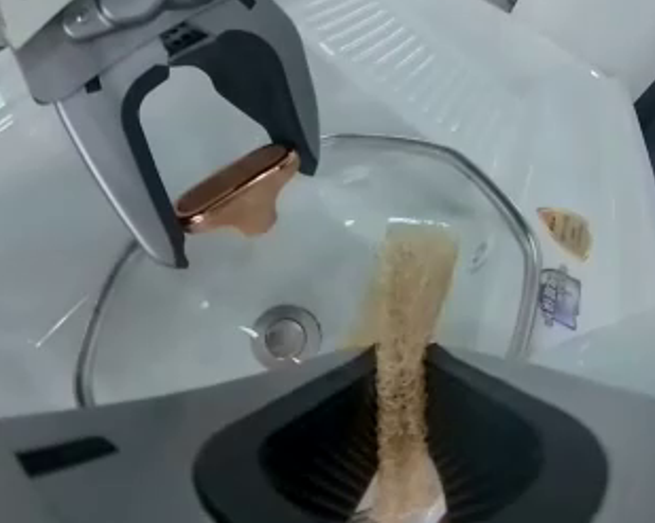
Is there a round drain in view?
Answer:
Yes, there is.
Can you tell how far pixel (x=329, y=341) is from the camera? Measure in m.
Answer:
0.302 metres
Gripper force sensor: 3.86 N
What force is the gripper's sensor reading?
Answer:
3.86 N
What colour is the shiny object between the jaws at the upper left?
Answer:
Copper or rose gold
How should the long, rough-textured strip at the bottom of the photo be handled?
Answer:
Grip it firmly enough that it doesn't slip, but without crushing or tearing it.
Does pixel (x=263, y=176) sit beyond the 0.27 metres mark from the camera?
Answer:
No
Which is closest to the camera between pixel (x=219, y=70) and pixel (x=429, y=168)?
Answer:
Pixel (x=219, y=70)
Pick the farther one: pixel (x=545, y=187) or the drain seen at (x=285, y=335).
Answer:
The drain seen at (x=285, y=335)
